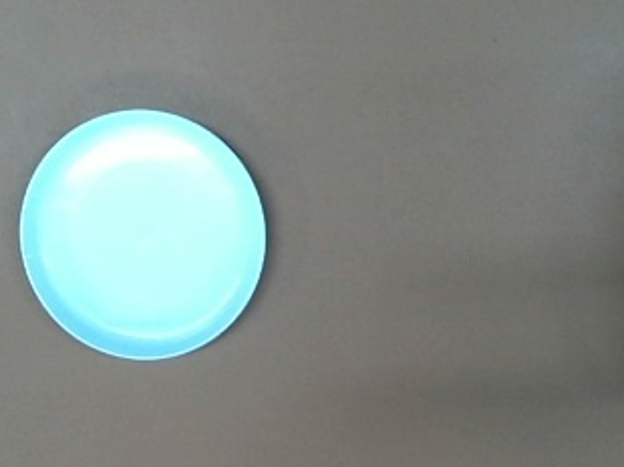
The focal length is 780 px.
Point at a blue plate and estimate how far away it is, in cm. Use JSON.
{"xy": [143, 226], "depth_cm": 59.3}
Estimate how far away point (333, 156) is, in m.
0.578
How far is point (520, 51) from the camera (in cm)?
55.4
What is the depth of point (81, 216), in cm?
59.3
